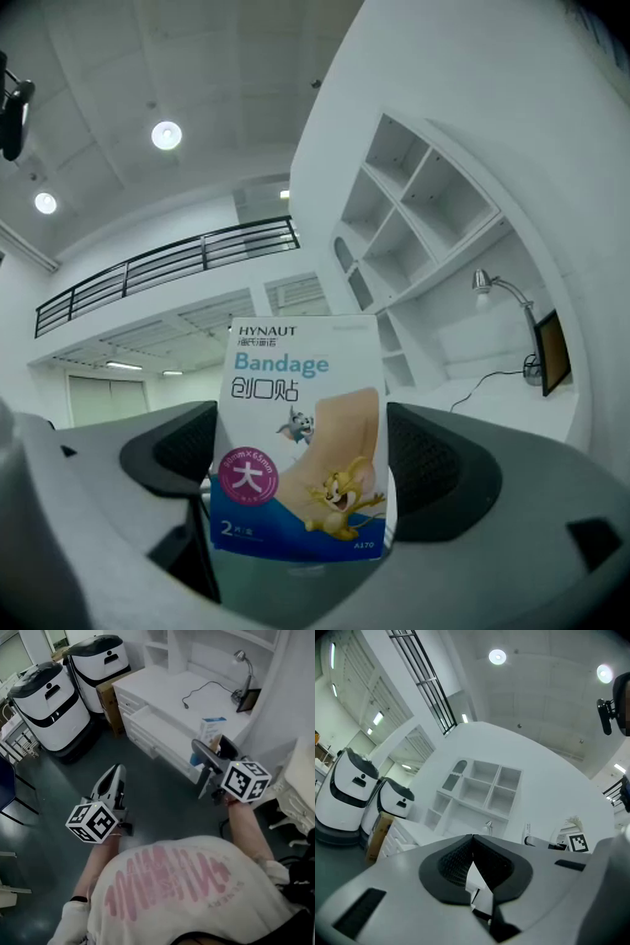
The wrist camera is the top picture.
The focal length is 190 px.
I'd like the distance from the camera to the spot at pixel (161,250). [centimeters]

240.2 cm

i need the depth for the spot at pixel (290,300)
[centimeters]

352.5 cm

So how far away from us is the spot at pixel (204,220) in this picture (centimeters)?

290.7 cm

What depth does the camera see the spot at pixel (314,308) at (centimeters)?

467.1 cm

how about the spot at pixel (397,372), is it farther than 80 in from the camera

nope

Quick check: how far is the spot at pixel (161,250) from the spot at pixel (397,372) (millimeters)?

3645 mm

